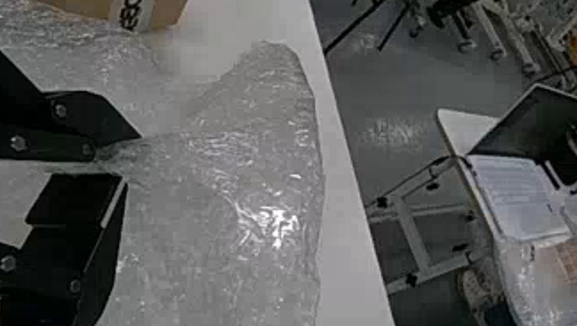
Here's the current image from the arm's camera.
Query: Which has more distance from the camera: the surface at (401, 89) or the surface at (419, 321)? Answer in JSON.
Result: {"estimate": "surface at (401, 89)"}
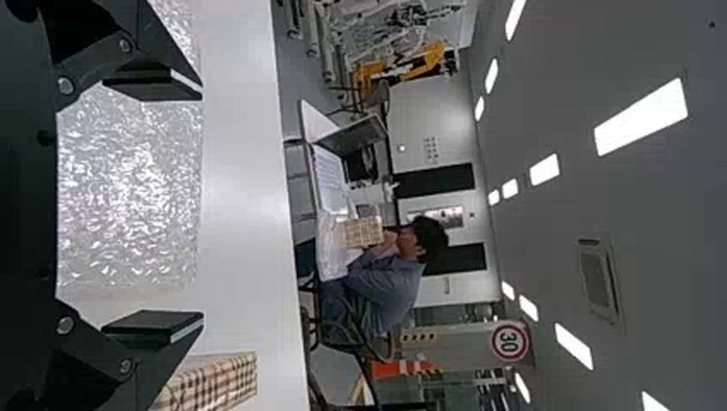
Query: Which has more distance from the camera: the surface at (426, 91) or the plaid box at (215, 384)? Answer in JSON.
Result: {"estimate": "surface at (426, 91)"}
